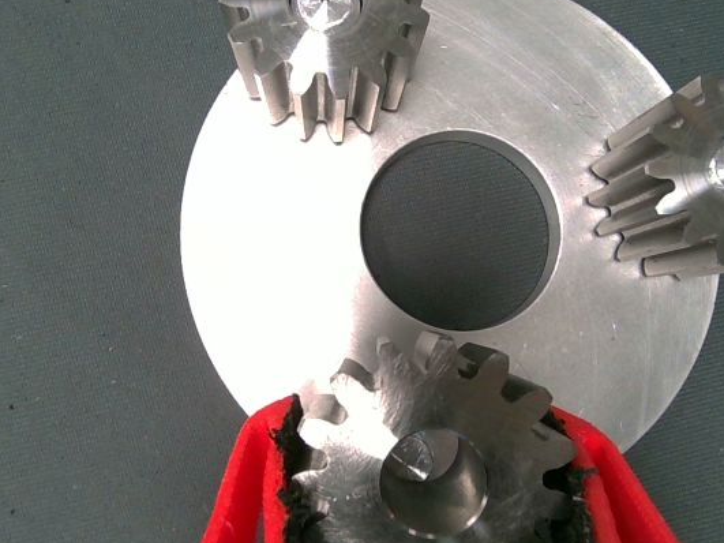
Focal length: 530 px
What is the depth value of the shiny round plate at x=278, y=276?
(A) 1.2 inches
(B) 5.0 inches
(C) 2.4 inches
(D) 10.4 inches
B
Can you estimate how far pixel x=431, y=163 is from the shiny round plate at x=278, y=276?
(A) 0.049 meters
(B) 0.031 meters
A
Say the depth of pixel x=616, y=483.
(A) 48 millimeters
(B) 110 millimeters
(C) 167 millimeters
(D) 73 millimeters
D
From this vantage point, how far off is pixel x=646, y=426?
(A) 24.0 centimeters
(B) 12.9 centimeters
B
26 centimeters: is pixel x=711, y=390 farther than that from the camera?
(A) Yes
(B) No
B
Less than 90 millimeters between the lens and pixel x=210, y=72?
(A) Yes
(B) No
B
